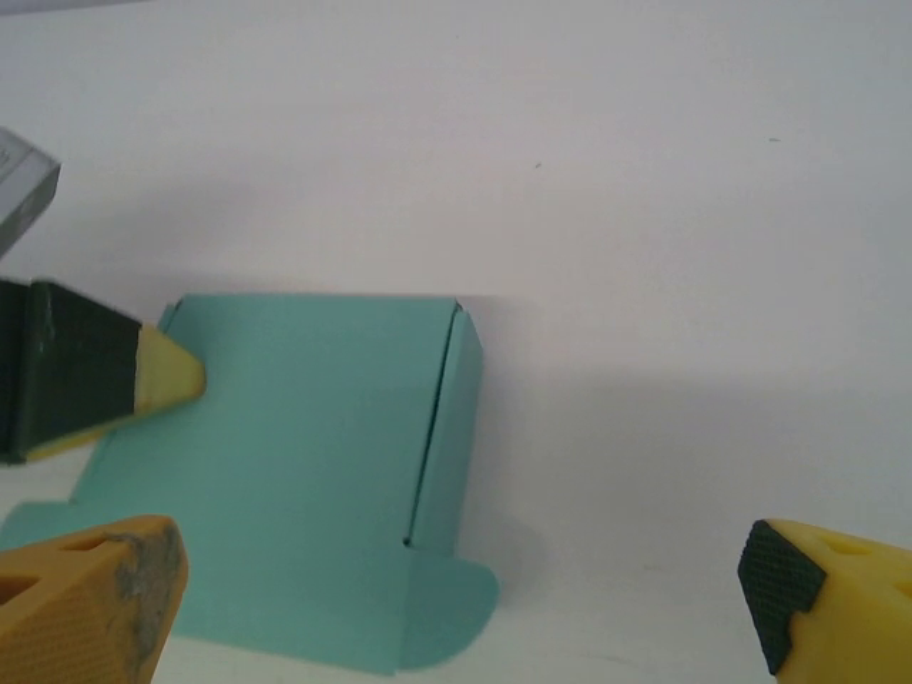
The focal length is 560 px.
Align with the box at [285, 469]: left or right?
left

How much reach is still needed along the approach axis to get level with the box? Give it in inches.
4.3 in

